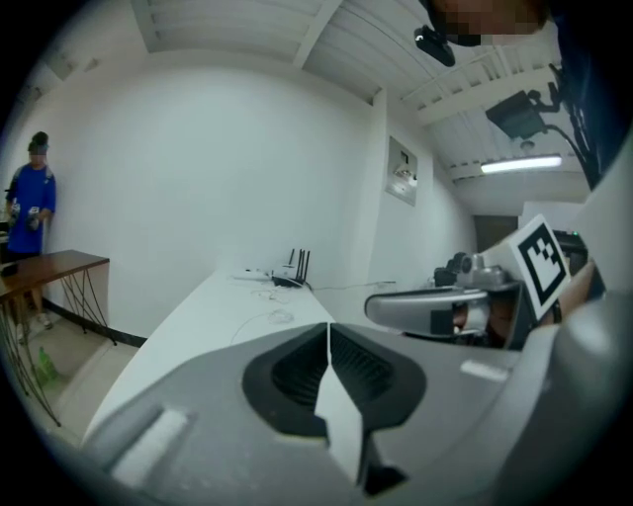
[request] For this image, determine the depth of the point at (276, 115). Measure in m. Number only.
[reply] 0.892
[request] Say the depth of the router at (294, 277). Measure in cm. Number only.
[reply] 85.3
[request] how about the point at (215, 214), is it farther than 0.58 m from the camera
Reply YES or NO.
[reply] YES
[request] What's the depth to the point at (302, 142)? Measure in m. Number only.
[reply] 1.016
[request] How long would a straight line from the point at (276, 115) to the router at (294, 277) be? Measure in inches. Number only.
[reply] 48.4
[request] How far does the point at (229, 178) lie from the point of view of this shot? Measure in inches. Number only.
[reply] 33.6
